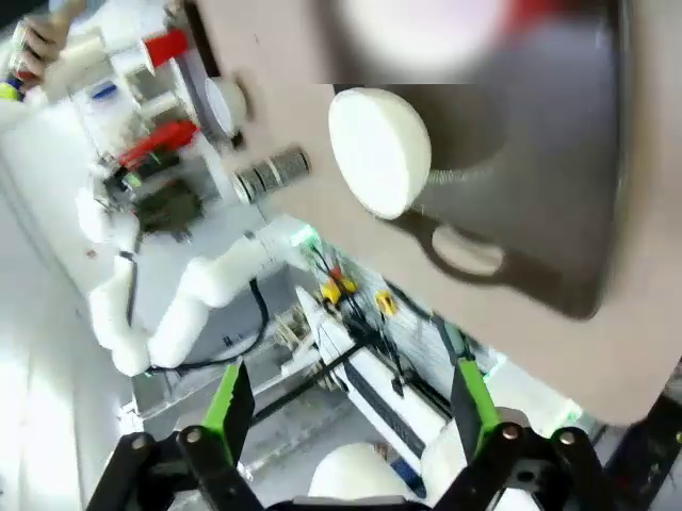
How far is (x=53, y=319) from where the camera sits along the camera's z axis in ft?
9.966

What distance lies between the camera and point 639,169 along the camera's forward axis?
0.578 ft

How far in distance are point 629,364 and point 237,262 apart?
3.137 feet

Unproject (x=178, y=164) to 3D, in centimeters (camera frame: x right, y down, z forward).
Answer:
(-197.4, -117.1, 416.2)

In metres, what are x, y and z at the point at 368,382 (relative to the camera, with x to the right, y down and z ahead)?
(0.068, 0.370, 1.166)

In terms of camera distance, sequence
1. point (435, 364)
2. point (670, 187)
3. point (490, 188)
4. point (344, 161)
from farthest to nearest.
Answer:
point (435, 364) > point (344, 161) > point (490, 188) > point (670, 187)

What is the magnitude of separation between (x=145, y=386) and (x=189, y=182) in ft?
7.919

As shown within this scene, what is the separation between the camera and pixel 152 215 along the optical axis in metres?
3.996

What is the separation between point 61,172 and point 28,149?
0.504 metres

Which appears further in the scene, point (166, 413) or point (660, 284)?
point (166, 413)

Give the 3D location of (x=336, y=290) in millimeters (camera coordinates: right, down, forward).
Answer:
(-29, 74, 1089)

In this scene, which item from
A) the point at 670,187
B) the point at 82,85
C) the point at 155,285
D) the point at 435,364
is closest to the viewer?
the point at 670,187

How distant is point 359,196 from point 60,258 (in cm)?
463.8

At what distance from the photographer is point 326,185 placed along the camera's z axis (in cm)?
57.2

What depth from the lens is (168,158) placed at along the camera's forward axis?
3921mm

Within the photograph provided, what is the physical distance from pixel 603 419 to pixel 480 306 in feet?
0.587

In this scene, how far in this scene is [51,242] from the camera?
3.502 m

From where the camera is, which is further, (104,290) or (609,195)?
(104,290)

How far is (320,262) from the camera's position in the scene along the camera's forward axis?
43.91 inches

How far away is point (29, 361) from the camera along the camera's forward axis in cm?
235.0

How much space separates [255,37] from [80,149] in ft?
13.261

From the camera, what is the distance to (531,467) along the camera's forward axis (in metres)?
0.090

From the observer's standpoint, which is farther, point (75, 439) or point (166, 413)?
point (166, 413)
